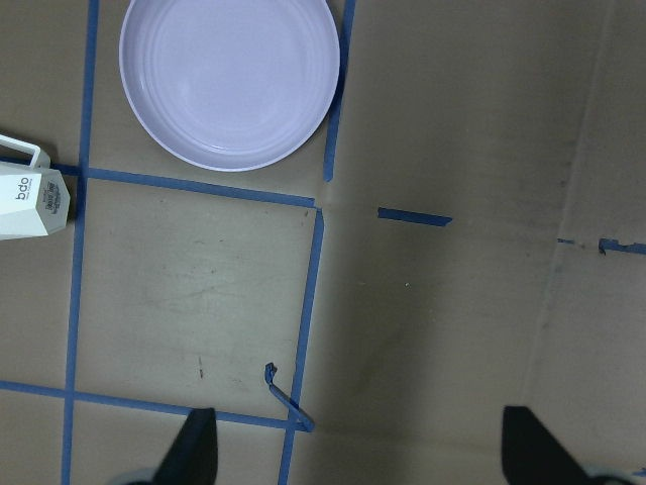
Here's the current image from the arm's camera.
gripper lateral delta to the plate seen at (x=229, y=80) (metres) ... 0.104 left
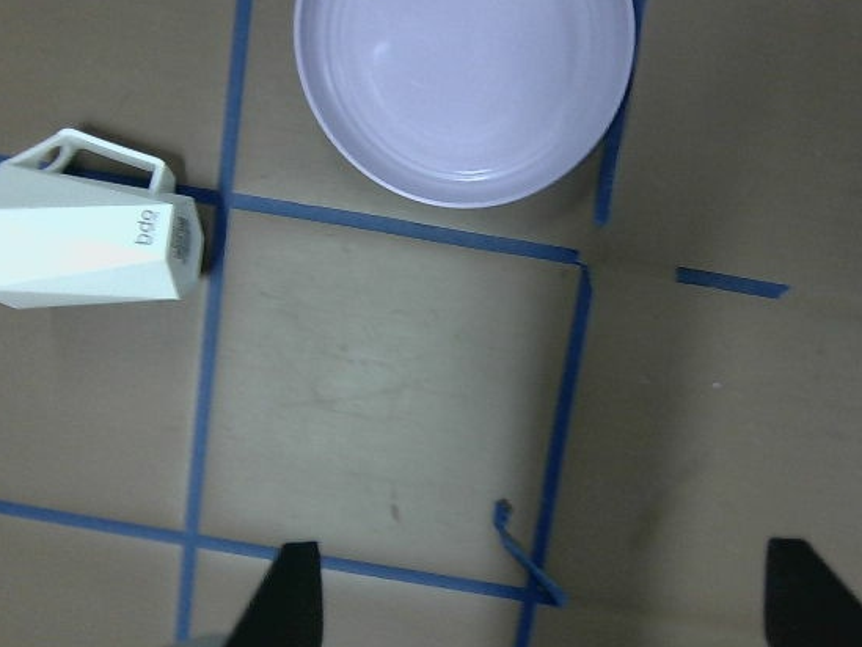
gripper lateral delta to the plate seen at (x=463, y=33) (metres) ... 0.029 left
